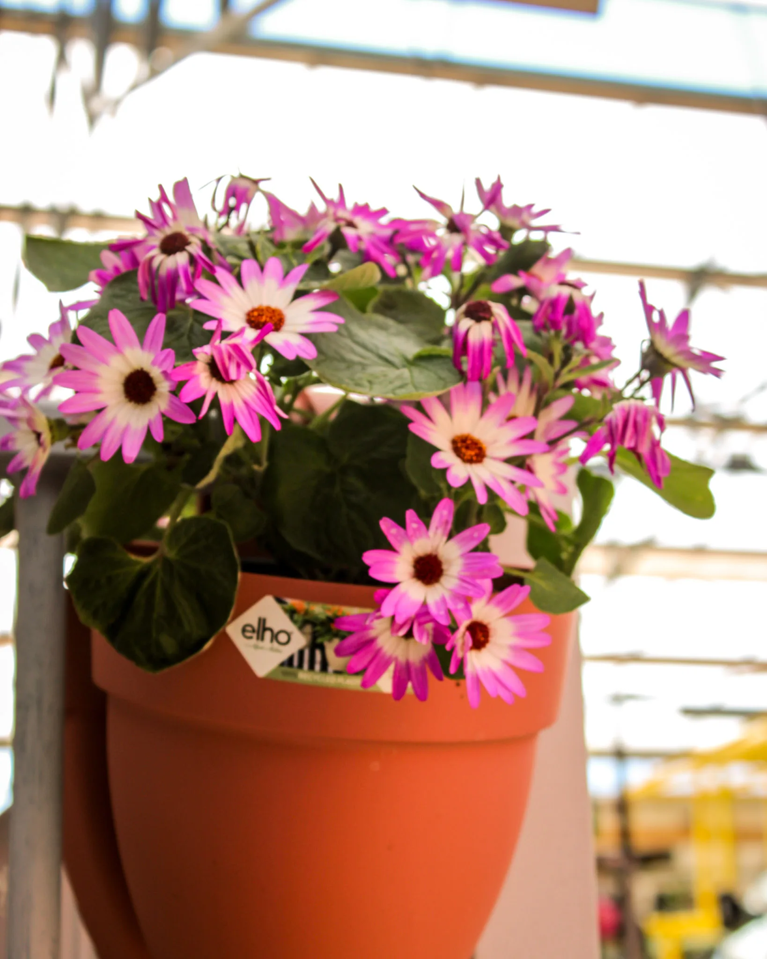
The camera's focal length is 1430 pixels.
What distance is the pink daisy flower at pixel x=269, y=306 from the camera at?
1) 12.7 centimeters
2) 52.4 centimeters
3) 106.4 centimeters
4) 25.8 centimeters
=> 2)
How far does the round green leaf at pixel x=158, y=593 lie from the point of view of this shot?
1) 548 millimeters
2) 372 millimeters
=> 1)
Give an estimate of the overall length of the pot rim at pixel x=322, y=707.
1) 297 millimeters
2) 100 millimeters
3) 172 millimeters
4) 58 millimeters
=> 3)
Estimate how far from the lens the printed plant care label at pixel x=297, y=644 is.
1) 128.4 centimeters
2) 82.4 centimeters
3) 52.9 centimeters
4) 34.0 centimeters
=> 3)
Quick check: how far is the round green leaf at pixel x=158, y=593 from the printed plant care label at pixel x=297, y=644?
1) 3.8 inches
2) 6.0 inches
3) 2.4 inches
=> 3)
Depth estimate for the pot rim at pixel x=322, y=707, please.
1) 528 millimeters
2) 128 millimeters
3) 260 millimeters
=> 1)
